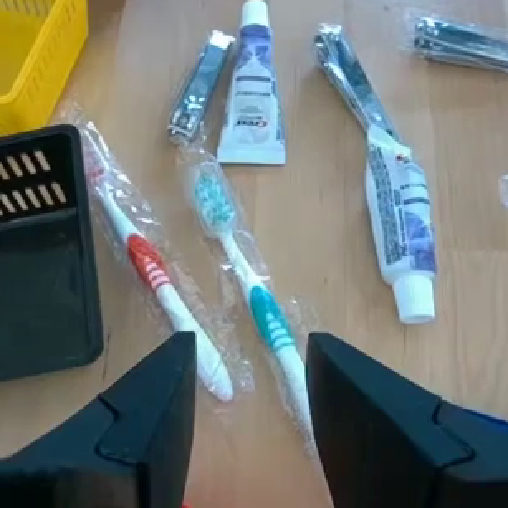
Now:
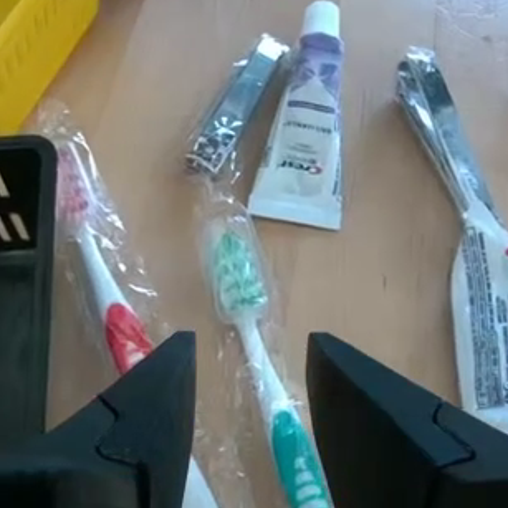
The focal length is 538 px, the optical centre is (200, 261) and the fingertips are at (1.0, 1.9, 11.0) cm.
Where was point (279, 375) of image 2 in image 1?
[249, 262]
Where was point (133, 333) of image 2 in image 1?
[147, 251]
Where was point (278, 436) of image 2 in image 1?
[253, 300]
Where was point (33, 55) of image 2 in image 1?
[49, 70]
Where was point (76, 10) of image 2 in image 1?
[74, 34]
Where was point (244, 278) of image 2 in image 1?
[217, 202]
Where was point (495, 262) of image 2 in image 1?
[392, 166]
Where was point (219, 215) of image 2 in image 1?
[195, 164]
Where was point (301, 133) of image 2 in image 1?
[248, 99]
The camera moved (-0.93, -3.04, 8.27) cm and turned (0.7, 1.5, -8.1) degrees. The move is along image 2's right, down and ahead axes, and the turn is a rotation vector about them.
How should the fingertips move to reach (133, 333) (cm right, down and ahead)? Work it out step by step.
Match in image 1: (147, 251)
Lens distortion: small
Corrected for the turn = (147, 251) rotated by (-0.7, -1.5, 8.1) degrees = (134, 249)
Shift in y = 249 - 333 = -84 px
Pixels from centre = 249 - 261 = -12 px
Depth = (focal length * move down - pixels from centre * move ahead) / shift = (538 * (-3.04) - (-12) * 8.27) / (-84) = (-1635.52 - (-99.24)) / (-84) = -1536.28 / (-84) = 18.3 cm
Right of the camera = (x - centre x) * depth / focal length = (133 - 200) * 18.3 / 538 = -2.3 cm
Down from the camera = (y - centre y) * depth / focal length = (333 - 261) * 18.3 / 538 = 2.4 cm
Offset = (right, down, depth) - fingertips = (-2.3, 2.4, 18.3) - (1.0, 1.9, 11.0) = (-3.3, 0.5, 7.3) cm
Is that point where the fingertips would close? no
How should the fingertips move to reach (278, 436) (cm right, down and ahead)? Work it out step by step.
Match in image 1: (253, 300)
Lens distortion: small
Corrected for the turn = (253, 300) rotated by (-0.7, -1.5, 8.1) degrees = (232, 313)
Shift in y = 313 - 436 = -123 px
Pixels from centre = 313 - 261 = 52 px
Depth = (focal length * move down - pixels from centre * move ahead) / shift = (538 * (-3.04) - 52 * 8.27) / (-123) = (-1635.52 - 430.04) / (-123) = -2065.56 / (-123) = 16.8 cm
Right of the camera = (x - centre x) * depth / focal length = (278 - 200) * 16.8 / 538 = 2.4 cm
Down from the camera = (y - centre y) * depth / focal length = (436 - 261) * 16.8 / 538 = 5.5 cm
Offset = (right, down, depth) - fingertips = (2.4, 5.5, 16.8) - (1.0, 1.9, 11.0) = (1.4, 3.6, 5.8) cm
Is that point where the fingertips would close? no
